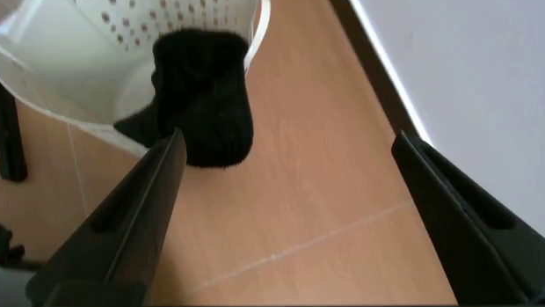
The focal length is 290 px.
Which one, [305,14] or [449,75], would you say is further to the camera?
[305,14]

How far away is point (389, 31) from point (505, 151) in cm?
38.8

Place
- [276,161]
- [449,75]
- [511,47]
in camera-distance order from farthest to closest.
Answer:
[276,161]
[449,75]
[511,47]

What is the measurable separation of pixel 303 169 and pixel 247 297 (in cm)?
33.5

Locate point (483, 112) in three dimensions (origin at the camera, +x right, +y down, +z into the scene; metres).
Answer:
(0.401, -0.079, 0.539)

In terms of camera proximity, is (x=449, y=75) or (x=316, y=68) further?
(x=316, y=68)

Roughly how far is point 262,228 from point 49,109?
0.48 metres

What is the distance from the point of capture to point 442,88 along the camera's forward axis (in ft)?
2.01

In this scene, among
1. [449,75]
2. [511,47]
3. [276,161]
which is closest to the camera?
[511,47]

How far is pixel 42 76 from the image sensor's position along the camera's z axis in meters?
0.53

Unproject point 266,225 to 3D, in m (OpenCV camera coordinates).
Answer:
(-0.013, 0.175, 0.689)

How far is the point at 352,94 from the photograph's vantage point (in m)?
0.83

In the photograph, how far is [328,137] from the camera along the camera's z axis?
30.87 inches

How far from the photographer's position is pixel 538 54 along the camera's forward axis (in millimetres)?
430

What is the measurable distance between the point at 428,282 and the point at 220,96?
2.104 feet

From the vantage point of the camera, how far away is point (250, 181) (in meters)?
0.72

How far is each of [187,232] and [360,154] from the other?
490 millimetres

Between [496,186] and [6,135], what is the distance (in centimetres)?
111.9

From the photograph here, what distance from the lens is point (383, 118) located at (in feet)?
2.67

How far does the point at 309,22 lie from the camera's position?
910 mm

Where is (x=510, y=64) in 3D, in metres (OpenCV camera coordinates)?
(0.395, -0.148, 0.471)

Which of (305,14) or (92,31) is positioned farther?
(305,14)

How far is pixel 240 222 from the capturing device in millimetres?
688
